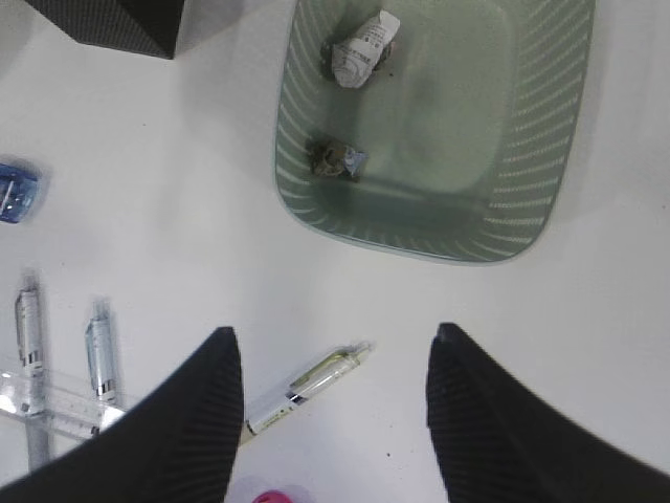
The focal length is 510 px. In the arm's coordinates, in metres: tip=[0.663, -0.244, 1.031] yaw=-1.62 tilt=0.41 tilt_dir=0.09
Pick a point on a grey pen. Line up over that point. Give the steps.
Grey pen: at (98, 330)
Where the gripper would land: (345, 261)
Error right in the picture: about -0.166 m
Error up in the picture: about -0.046 m
Picture right, in the arm's axes = (cos(yaw), sin(yaw)) = (cos(-1.62), sin(-1.62)) = (-0.049, -0.999)
Picture up, in the arm's axes = (-sin(yaw), cos(yaw)) = (0.999, -0.049)
Move = error right * picture right + error up * picture up = -0.166 * (-0.049, -0.999) + (-0.046) * (0.999, -0.049) = (-0.038, 0.168) m
Target = tip + move = (0.663, -0.244) + (-0.038, 0.168) = (0.625, -0.076) m
Distance to move = sqrt((-0.038)^2 + 0.168^2) = 0.172 m
Lined up already (within 0.02 m)? 0.172 >= 0.02, so no
